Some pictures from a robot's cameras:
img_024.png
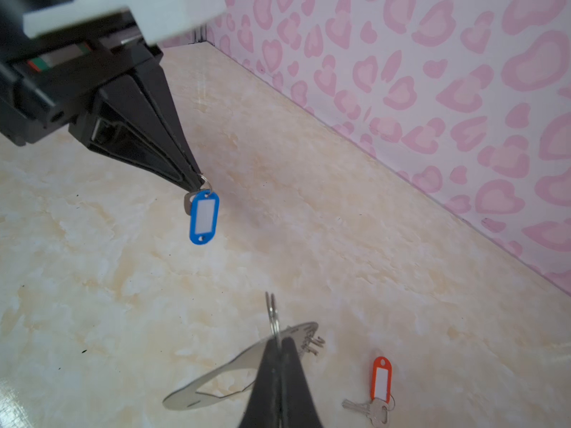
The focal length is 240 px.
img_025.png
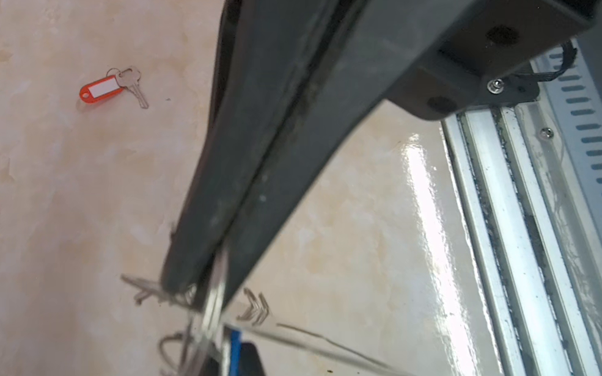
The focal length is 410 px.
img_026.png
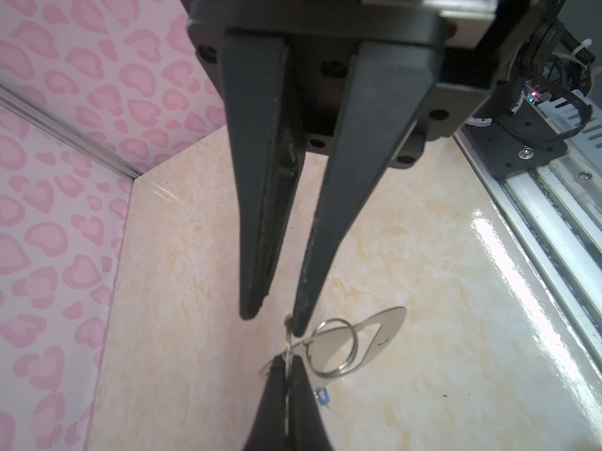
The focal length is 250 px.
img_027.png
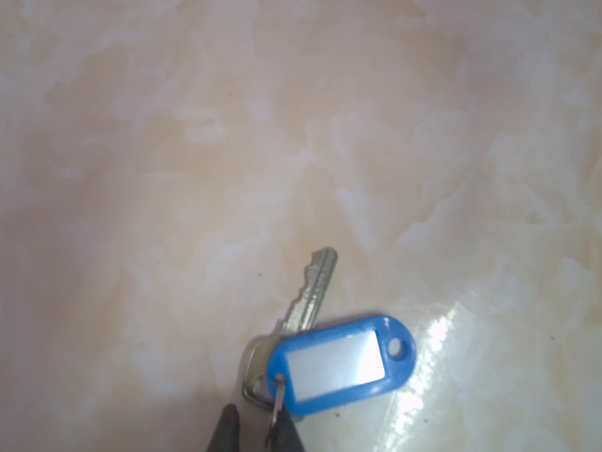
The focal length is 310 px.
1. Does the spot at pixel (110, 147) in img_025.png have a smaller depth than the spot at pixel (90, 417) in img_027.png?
No.
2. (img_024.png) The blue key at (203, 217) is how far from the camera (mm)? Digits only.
193
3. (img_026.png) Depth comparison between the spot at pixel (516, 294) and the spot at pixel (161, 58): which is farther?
spot at pixel (161, 58)
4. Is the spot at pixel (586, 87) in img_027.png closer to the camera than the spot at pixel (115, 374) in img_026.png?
Yes.
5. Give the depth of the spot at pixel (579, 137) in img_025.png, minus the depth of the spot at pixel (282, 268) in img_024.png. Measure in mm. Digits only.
54
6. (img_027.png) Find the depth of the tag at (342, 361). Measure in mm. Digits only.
98
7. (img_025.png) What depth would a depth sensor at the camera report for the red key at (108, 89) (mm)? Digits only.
396
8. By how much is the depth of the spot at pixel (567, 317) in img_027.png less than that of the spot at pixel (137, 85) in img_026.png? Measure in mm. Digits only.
426
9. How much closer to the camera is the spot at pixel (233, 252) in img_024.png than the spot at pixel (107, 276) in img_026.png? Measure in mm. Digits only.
231
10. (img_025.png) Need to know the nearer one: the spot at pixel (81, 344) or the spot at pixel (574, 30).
spot at pixel (574, 30)
